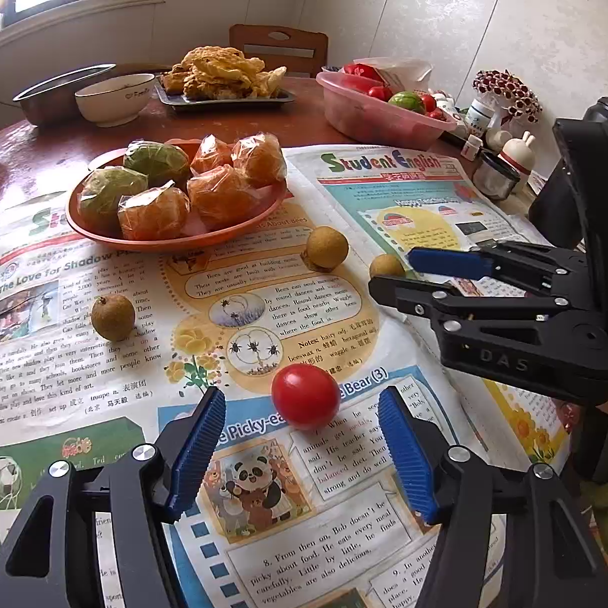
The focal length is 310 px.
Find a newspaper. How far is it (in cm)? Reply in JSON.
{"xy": [304, 551], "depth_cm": 10.1}
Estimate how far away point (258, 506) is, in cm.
11.0
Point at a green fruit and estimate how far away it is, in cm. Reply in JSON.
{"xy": [406, 100], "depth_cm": 30.1}
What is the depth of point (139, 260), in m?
0.17
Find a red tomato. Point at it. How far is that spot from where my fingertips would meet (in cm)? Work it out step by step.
Where the fingertips would meet: at (299, 400), depth ≈ 13.1 cm
Red tomato: at (304, 391), depth ≈ 12.0 cm
Forward = object depth − fingertip depth = 12.0 − 13.1 = -1.1 cm
Right of the fingertips ≈ 0.2 cm
Down from the fingertips ≈ -0.6 cm
Distance = √(forward² + right² + down²) = √((-1.1)² + 0.2² + (-0.6)²) = 1.3 cm
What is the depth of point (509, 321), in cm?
10.3
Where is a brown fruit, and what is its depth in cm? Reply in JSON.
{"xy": [113, 318], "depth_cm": 12.7}
